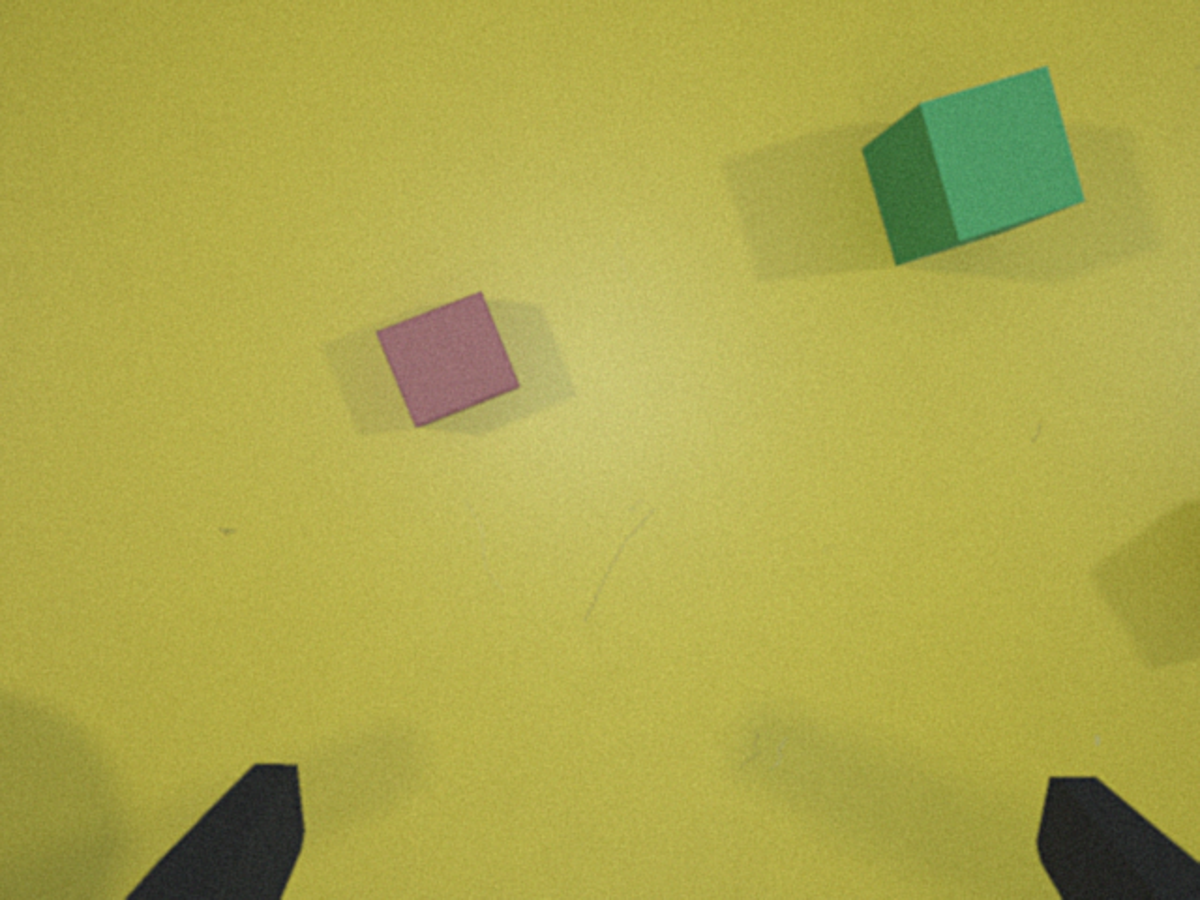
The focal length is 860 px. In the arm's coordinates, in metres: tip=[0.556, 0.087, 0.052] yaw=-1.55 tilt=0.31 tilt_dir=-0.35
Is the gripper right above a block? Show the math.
Block: pixel (449, 359)
Spot straight below the gripper: (607, 662)
Error right in the picture: about -0.033 m
Error up in the picture: about 0.064 m
Picture right, in the arm's axes = (cos(yaw), sin(yaw)) = (cos(-1.55), sin(-1.55)) = (0.021, -1.000)
Picture up, in the arm's axes = (-sin(yaw), cos(yaw)) = (1.000, 0.021)
Move = error right * picture right + error up * picture up = -0.033 * (0.021, -1.000) + 0.064 * (1.000, 0.021) = (0.063, 0.034) m
Goal = tip + move = (0.556, 0.087) + (0.063, 0.034) = (0.619, 0.121) m
Distance to move = sqrt(0.063^2 + 0.034^2) = 0.072 m
Lined up (within 0.02 m)? 0.072 >= 0.02, so no
